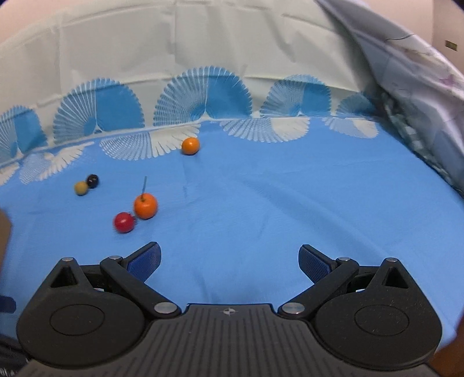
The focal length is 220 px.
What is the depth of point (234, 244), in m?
0.28
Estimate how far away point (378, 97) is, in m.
0.65
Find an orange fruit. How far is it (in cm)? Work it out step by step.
Position in the image: (145, 203)
Edge pixels: (145, 192), (145, 219)
Size in the image = 219 - 192 = 27 px
Physical size ≈ 4.0 cm
Distance from the camera = focal length * physical size / size in the image = 220 * 4.0 / 27 = 32.6 cm
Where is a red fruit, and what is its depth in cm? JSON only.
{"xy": [123, 221], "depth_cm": 28.2}
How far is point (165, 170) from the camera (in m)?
0.40
